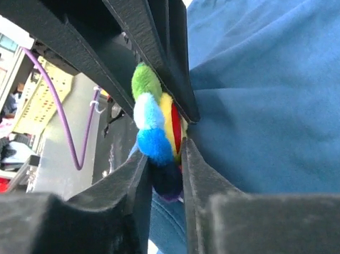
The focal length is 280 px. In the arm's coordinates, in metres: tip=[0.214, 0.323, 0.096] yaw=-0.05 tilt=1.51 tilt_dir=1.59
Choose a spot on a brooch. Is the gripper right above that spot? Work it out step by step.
Brooch: at (153, 124)
Spot straight below the gripper: (254, 177)
Gap right in the image ≈ 0.017 m, ignoring height (the point only appears left of the landing spot because of the viewpoint)
Gap up in the image ≈ -0.004 m
Image right, in the arm's axes = (cos(yaw), sin(yaw)) = (cos(-0.05), sin(-0.05)) = (0.999, -0.050)
Image up, in the arm's axes = (-sin(yaw), cos(yaw)) = (0.050, 0.999)
Move = gap right × image right + gap up × image up = 0.017 × (0.999, -0.050) + (-0.004) × (0.050, 0.999) = (0.017, -0.005) m
Target = tip + move = (0.214, 0.323) + (0.017, -0.005) = (0.231, 0.318) m
Length of the move = √(0.017² + (-0.005)²) = 0.018 m
Lined up (within 0.02 m)? 0.018 < 0.02, so yes
